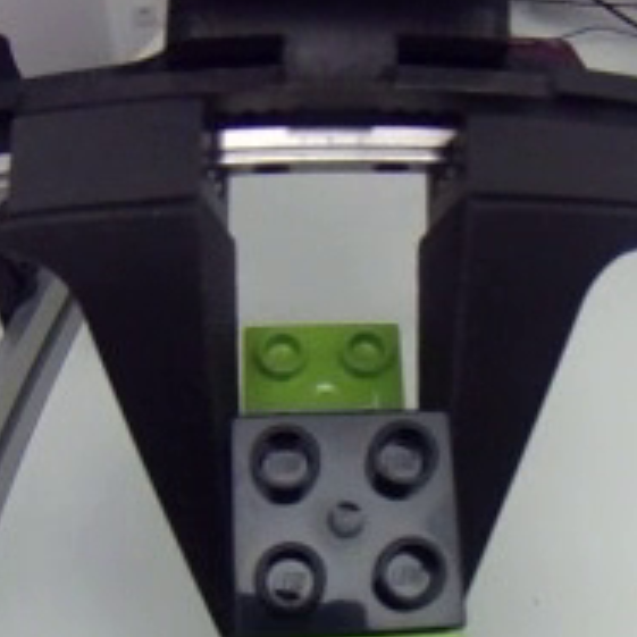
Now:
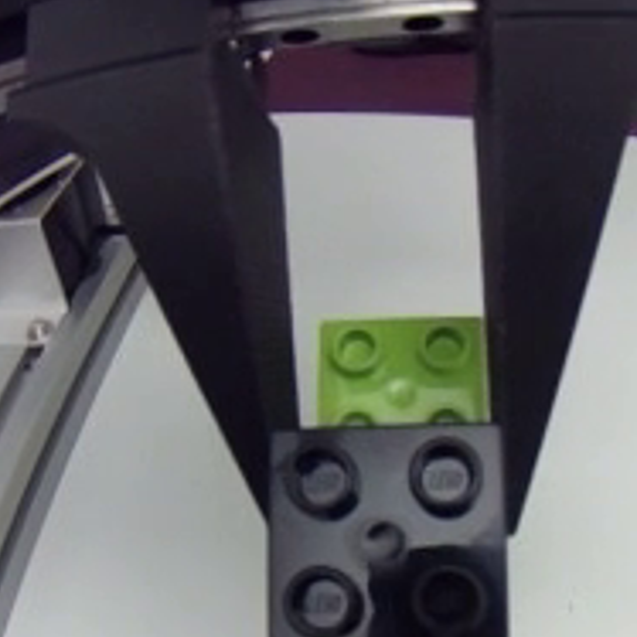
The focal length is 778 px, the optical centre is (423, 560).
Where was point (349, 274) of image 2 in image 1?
[289, 284]
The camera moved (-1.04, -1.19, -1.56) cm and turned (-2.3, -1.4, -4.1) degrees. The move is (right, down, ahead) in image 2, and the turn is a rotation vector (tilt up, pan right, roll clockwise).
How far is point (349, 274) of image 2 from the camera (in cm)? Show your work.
In image 1: (289, 284)
Lens distortion: too large to triangulate
Depth ≈ 41.3 cm
